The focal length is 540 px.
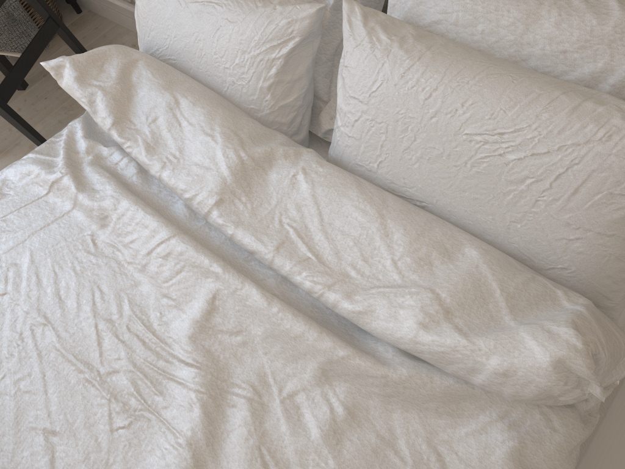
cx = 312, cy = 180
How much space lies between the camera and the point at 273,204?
876mm

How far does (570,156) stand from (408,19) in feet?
1.14

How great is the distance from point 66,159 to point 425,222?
0.73 m

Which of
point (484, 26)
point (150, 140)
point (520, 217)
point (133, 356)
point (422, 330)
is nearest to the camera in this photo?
point (422, 330)

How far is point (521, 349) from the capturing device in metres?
0.59

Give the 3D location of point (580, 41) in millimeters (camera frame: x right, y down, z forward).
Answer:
(353, -183, 708)

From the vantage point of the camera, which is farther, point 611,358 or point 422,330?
point 422,330

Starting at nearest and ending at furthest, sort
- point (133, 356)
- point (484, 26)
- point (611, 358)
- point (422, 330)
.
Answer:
point (611, 358) → point (422, 330) → point (484, 26) → point (133, 356)

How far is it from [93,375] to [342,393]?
39cm

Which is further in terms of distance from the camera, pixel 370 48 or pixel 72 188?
pixel 72 188

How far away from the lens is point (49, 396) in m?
0.82

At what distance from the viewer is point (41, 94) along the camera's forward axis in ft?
6.94

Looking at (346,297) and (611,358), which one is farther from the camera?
(346,297)

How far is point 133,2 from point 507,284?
1847 millimetres

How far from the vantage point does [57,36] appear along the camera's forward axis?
2.34 metres

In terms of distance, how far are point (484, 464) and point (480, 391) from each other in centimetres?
8

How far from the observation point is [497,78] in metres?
0.70

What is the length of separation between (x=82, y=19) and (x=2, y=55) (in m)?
0.45

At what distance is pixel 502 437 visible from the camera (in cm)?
64

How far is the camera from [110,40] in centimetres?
224

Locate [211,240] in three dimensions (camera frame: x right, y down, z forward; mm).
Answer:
(-173, 103, 922)

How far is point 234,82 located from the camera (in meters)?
1.02

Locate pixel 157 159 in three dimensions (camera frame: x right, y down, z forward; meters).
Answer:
(-0.28, -0.04, 0.99)
